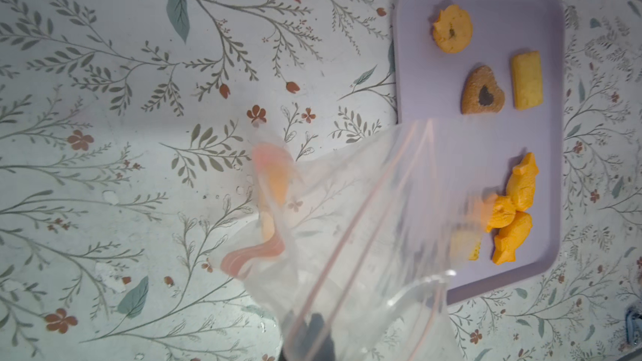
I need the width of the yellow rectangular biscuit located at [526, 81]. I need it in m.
0.034 metres
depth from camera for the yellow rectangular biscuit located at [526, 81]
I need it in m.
0.273 metres
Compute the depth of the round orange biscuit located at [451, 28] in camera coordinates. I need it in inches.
9.4 inches
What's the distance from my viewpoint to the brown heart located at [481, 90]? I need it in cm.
26.0 centimetres
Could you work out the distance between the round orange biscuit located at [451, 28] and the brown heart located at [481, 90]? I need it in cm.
6.7 centimetres
